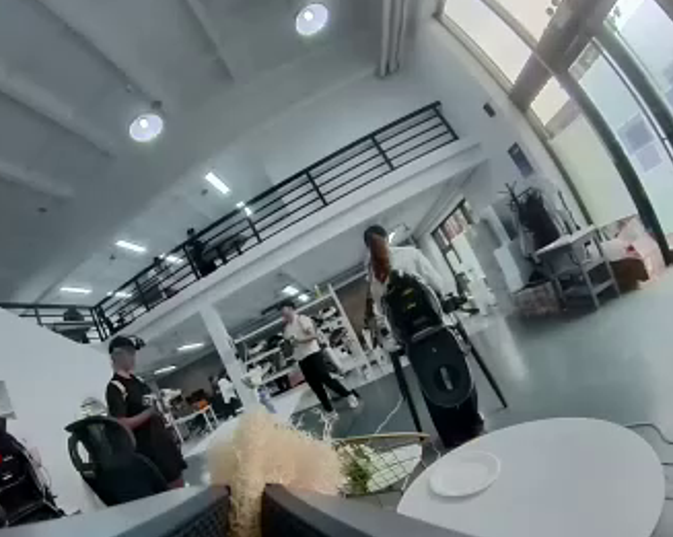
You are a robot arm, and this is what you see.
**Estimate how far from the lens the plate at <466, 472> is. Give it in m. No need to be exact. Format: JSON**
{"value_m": 0.6}

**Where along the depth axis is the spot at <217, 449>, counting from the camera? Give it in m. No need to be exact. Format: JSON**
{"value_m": 0.1}

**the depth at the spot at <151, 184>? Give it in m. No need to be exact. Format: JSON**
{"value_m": 5.2}

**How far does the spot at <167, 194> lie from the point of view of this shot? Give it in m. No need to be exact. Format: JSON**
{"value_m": 5.3}

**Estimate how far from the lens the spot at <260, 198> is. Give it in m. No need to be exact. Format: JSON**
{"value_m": 5.3}

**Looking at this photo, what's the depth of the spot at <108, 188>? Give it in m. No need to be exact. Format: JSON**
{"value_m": 4.9}

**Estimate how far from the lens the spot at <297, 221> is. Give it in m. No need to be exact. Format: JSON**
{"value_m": 5.1}

